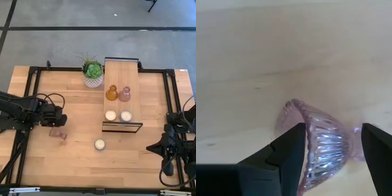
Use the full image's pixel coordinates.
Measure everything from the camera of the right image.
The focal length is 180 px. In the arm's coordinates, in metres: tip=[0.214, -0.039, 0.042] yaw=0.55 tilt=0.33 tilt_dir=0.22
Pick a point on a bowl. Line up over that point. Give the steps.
Bowl: pixel (326, 143)
Spot straight below the gripper: (310, 96)
Gap right in the image ≈ 0.009 m
Gap up in the image ≈ -0.039 m
Image right, in the arm's axes = (cos(yaw), sin(yaw)) = (cos(0.55), sin(0.55)) = (0.853, 0.523)
Image up, in the arm's axes = (-sin(yaw), cos(yaw)) = (-0.523, 0.853)
Move = gap right × image right + gap up × image up = 0.009 × (0.853, 0.523) + (-0.039) × (-0.523, 0.853) = (0.028, -0.029) m
Target = tip + move = (0.214, -0.039) + (0.028, -0.029) = (0.242, -0.068) m
Distance to move = √(0.028² + (-0.029)²) = 0.040 m
Lined up before moving (within 0.02 m)? 0.040 ≥ 0.02, so no
